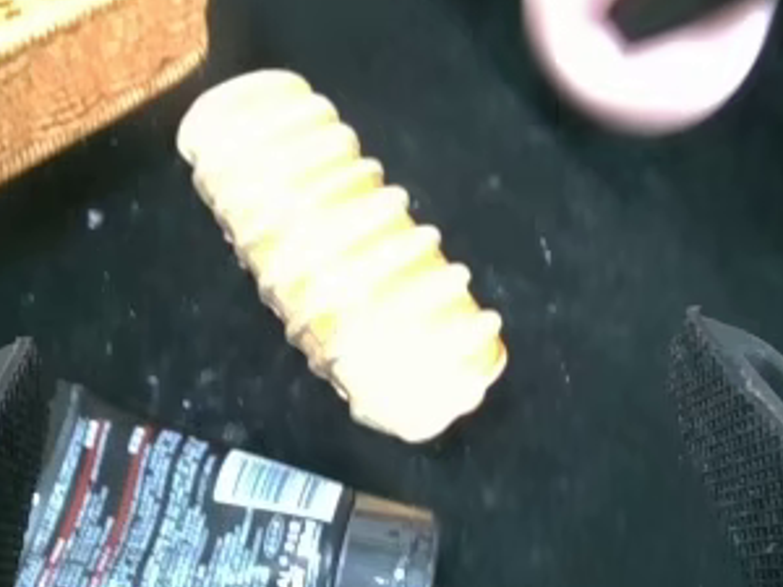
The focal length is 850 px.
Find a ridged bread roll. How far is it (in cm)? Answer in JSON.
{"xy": [390, 324], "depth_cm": 27.6}
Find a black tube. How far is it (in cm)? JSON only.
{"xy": [191, 533], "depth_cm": 24.6}
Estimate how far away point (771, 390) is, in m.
0.103
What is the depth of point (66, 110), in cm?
30.0
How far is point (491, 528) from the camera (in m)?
0.295
